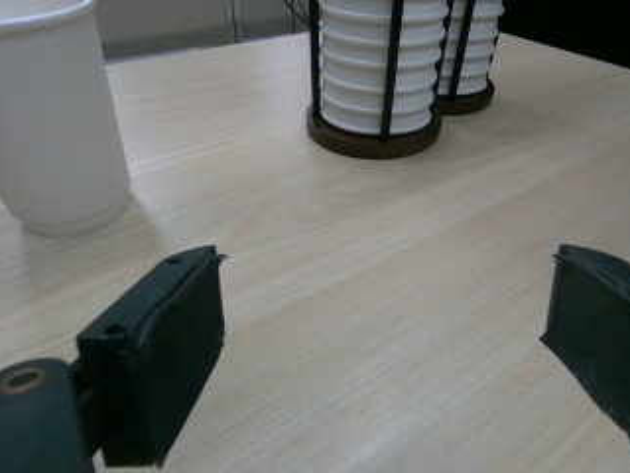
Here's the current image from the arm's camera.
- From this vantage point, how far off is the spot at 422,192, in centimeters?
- 27.0 cm.
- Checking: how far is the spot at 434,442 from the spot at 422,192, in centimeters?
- 16.1 cm.
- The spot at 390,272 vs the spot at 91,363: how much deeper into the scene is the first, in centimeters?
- 14.8 cm.
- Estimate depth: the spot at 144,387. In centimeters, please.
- 6.8 cm.
